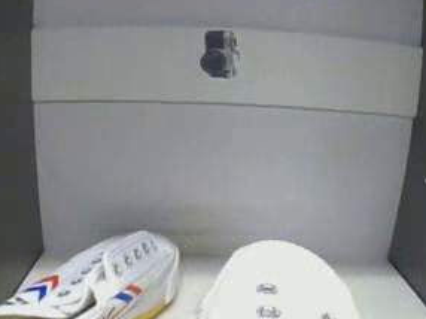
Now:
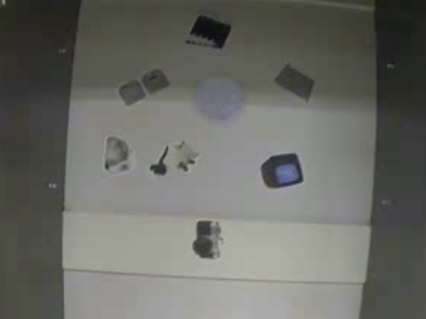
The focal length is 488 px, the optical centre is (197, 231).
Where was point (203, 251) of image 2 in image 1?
[214, 68]
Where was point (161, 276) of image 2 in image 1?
[159, 102]
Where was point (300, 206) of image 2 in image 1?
[335, 17]
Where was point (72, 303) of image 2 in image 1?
[46, 149]
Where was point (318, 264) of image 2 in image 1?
[359, 90]
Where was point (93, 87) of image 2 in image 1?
out of view
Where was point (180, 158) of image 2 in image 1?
out of view
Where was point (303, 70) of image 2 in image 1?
out of view
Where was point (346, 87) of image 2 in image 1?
out of view
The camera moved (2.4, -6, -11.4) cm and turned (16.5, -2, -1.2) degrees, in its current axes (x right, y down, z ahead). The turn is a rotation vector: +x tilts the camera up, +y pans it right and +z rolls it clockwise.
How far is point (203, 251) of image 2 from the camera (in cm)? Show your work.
In image 1: (214, 68)
Lens distortion: too large to triangulate
Depth by eye: about 53.8 cm
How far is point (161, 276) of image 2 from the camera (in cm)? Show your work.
In image 1: (159, 102)
Lens distortion: too large to triangulate
Depth by eye: about 54.3 cm
